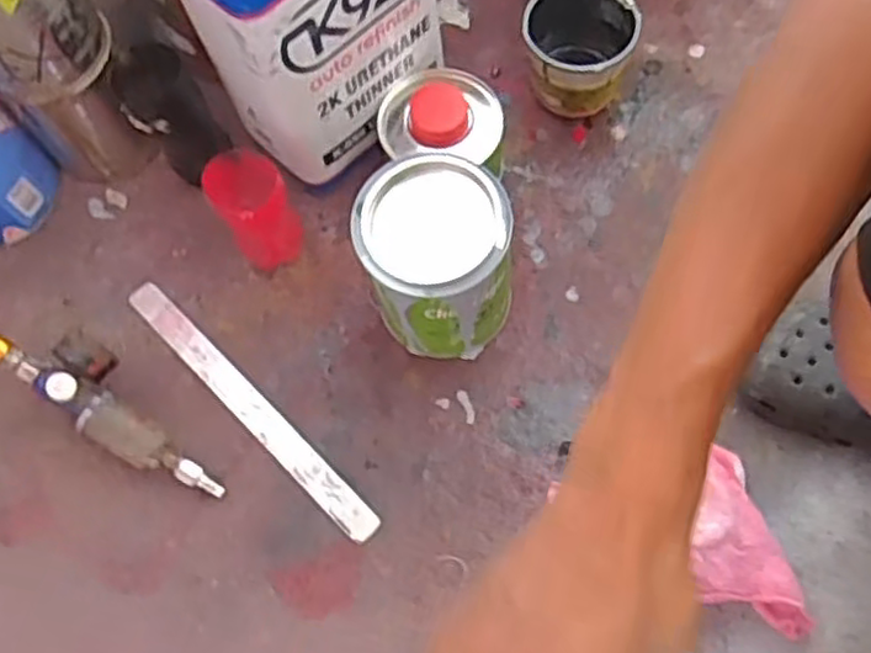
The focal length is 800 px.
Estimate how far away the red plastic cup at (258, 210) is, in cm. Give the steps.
Edge pixels: (221, 154), (294, 263)
True size ≈ 10.5 cm
Size in pixels = √((294 - 221)² + (263 - 154)²) = 131 px
Depth = focal length × true size / size in pixels = 800 × 10.5 / 131 = 64.1 cm
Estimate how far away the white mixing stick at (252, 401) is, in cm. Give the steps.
Edge pixels: (137, 290), (373, 537)
True size ≈ 27.4 cm
Size in pixels = √((373 - 137)² + (537 - 290)²) = 342 px
Depth = focal length × true size / size in pixels = 800 × 27.4 / 342 = 64.1 cm
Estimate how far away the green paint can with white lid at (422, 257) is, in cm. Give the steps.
Edge pixels: (433, 155), (433, 360)
True size ≈ 15.5 cm
Size in pixels = 360 - 155 = 205 px
Depth = focal length × true size / size in pixels = 800 × 15.5 / 205 = 60.5 cm
